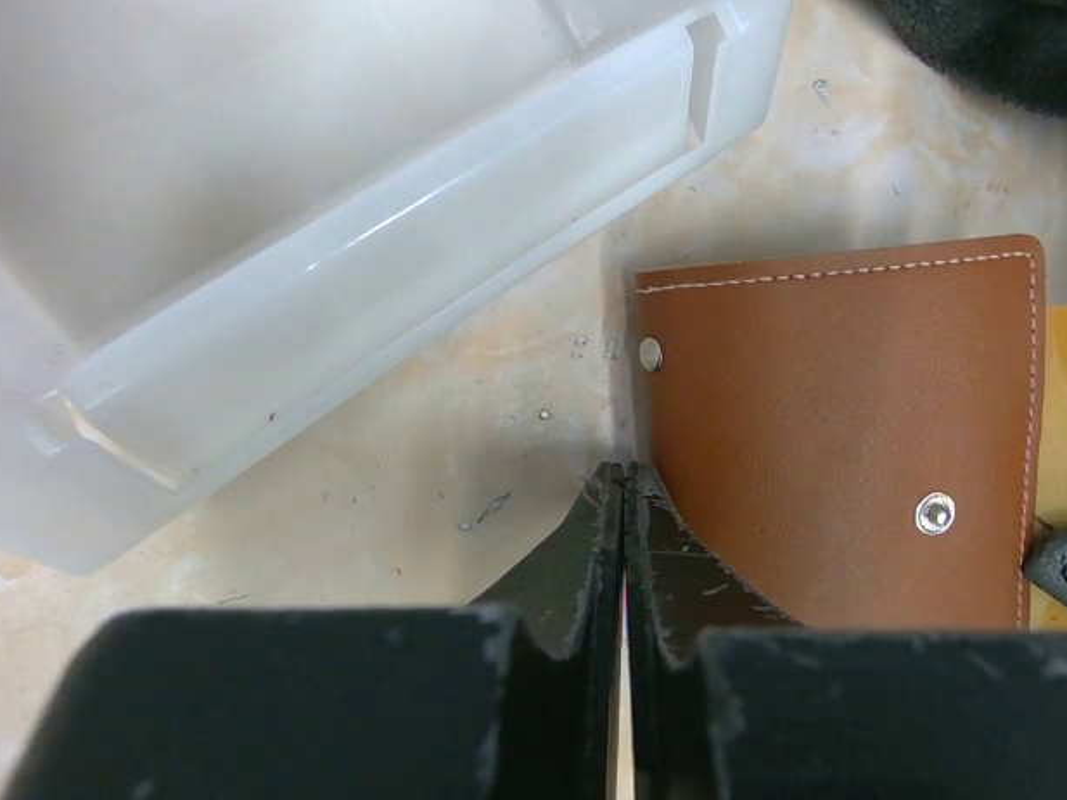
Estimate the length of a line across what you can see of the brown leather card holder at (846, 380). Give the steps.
Real span ~ 7.7 cm
Opposite edges: (652, 431), (1038, 431)
Span in pixels = 1038 - 652 = 386 px
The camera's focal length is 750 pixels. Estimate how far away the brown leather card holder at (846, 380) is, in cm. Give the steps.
Distance = focal length * real span / span in pixels = 750 * 7.7 / 386 = 15.0 cm
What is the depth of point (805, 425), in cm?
14.2
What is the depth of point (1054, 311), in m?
0.144
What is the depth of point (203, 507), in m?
0.124
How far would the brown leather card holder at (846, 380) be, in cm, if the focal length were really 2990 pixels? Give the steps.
Distance = focal length * real span / span in pixels = 2990 * 7.7 / 386 = 59.6 cm
